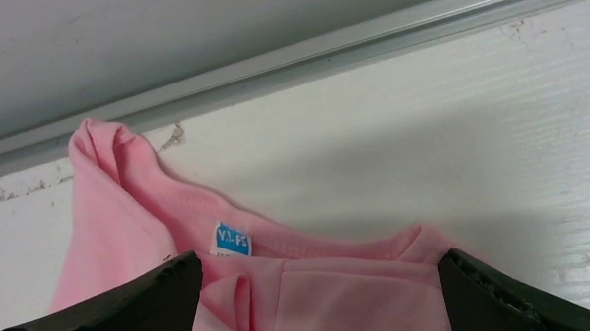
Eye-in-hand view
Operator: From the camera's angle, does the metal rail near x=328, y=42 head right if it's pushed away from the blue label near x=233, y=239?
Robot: yes
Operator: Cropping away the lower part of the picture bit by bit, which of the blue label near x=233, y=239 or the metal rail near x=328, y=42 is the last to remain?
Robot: the metal rail
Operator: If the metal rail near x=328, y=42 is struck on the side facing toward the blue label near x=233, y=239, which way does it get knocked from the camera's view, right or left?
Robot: right
